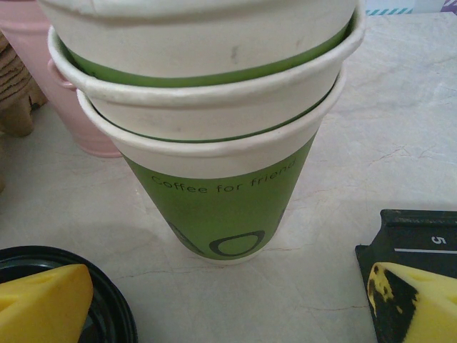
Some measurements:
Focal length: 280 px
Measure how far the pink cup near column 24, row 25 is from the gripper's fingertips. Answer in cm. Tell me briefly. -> approx 16.2 cm
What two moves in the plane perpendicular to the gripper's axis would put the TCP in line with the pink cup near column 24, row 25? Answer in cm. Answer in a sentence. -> Move the gripper 10.6 cm left and 7.7 cm up.
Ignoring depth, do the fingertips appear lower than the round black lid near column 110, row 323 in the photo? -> No.
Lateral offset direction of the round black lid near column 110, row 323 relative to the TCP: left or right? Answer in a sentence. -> It's left for the round black lid near column 110, row 323.
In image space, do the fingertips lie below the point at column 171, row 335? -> No.
